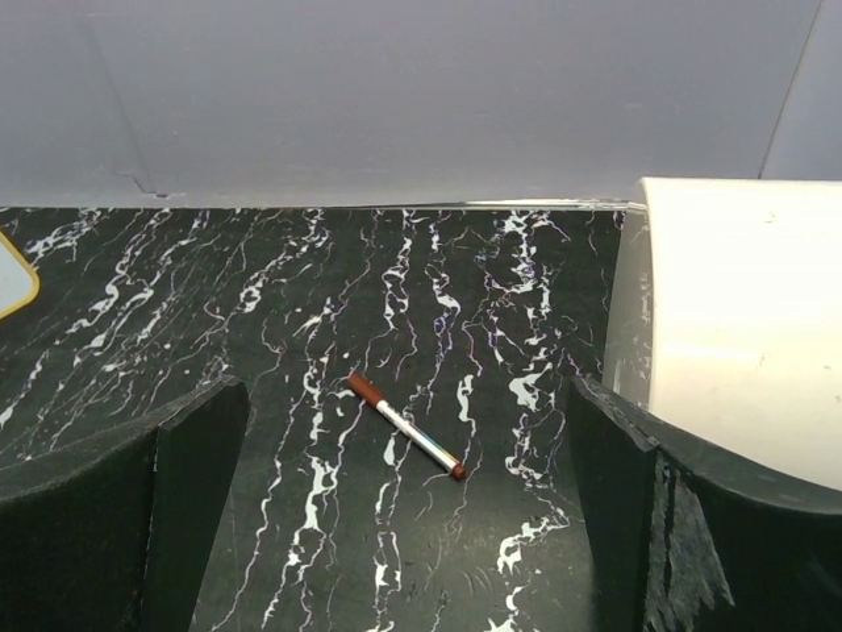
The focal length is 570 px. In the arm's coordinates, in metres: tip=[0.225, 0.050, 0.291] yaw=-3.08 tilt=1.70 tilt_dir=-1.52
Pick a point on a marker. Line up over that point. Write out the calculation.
Marker: pixel (367, 391)
Where the gripper would land: below the image
Gap right in the image: about -0.070 m
Gap up in the image: about 0.233 m
Image right, in the arm's axes = (cos(yaw), sin(yaw)) = (cos(-3.08), sin(-3.08)) = (-0.998, -0.062)
Image up, in the arm's axes = (-sin(yaw), cos(yaw)) = (0.062, -0.998)
Move = gap right * image right + gap up * image up = -0.070 * (-0.998, -0.062) + 0.233 * (0.062, -0.998) = (0.084, -0.228) m
Goal = tip + move = (0.225, 0.050) + (0.084, -0.228) = (0.309, -0.178) m
Length of the move = sqrt(0.084^2 + (-0.228)^2) = 0.243 m
Lined up before moving (within 0.02 m)? 0.243 >= 0.02, so no
